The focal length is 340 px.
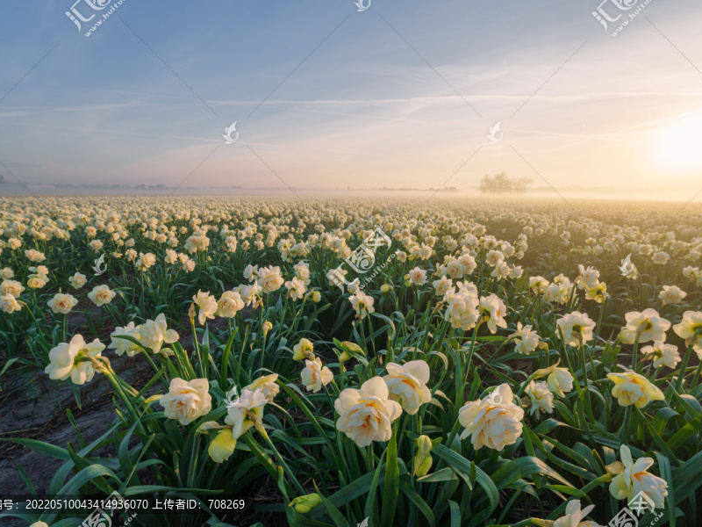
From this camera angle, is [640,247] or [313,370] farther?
[640,247]

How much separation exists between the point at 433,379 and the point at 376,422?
1.59 m

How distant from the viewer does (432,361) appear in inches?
101

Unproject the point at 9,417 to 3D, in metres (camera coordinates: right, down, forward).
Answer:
(-3.20, 1.45, 3.29)

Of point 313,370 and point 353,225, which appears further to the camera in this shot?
point 353,225

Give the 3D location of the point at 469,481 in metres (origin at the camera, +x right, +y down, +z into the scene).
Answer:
(0.49, 0.89, 1.36)

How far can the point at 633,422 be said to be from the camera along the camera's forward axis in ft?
6.47

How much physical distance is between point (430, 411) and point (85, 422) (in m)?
3.05

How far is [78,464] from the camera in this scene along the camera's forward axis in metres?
1.76

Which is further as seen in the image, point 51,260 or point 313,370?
point 51,260

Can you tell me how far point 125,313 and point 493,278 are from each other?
18.4 feet

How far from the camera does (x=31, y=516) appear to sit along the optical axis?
5.68 ft

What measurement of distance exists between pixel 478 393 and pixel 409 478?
4.35ft

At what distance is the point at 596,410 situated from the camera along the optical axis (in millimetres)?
2395

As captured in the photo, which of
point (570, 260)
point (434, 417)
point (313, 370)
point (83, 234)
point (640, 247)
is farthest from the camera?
point (83, 234)

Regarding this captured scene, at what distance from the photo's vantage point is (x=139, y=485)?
1762 millimetres

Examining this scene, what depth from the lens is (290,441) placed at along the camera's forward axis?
6.72ft

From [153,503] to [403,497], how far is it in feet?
4.31

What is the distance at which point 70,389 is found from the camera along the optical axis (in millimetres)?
3641

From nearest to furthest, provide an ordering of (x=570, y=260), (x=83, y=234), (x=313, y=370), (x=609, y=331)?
(x=313, y=370) < (x=609, y=331) < (x=570, y=260) < (x=83, y=234)

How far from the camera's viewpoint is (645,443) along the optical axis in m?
1.96

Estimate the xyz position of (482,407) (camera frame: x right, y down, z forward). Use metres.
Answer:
(0.48, 0.53, 1.20)

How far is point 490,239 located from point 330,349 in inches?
144
